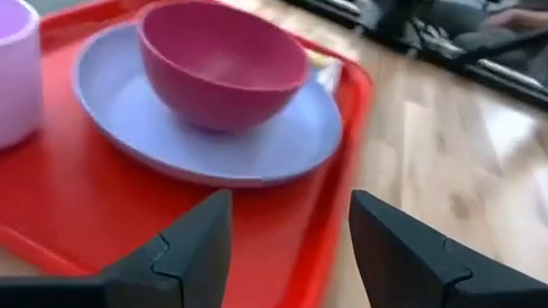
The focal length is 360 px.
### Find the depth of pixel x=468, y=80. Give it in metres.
Somewhere near 0.692 metres.

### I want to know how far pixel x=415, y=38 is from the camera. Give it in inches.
Maybe 27.5 inches.

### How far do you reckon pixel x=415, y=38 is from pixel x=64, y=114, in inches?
~24.8 inches

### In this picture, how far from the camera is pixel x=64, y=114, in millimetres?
Depth: 302 millimetres.

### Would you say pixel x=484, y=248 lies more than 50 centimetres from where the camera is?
no

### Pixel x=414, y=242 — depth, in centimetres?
7.3 centimetres from the camera.

